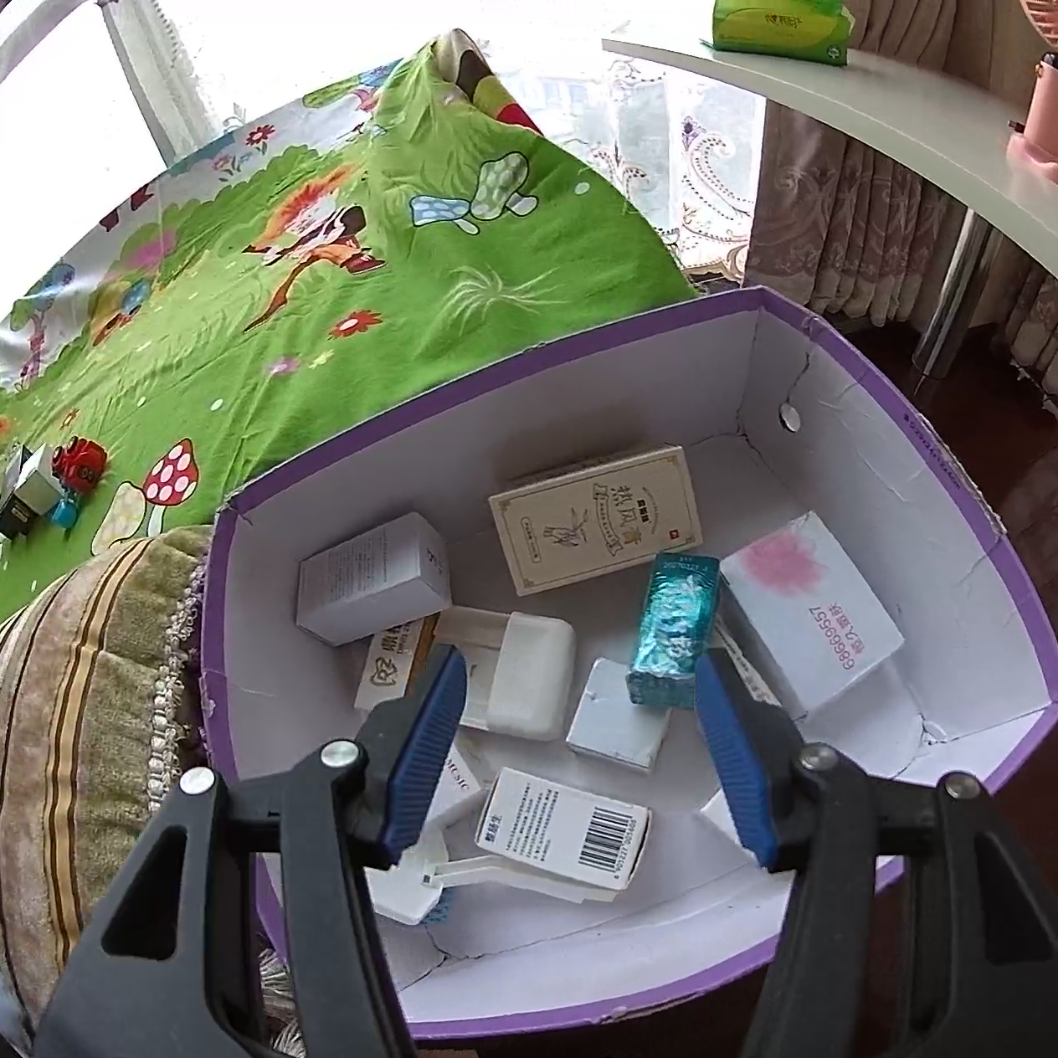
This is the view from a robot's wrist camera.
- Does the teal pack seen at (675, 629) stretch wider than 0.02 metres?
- Yes
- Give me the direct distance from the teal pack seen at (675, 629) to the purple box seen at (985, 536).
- 0.138 metres
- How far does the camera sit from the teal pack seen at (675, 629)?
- 0.213 metres
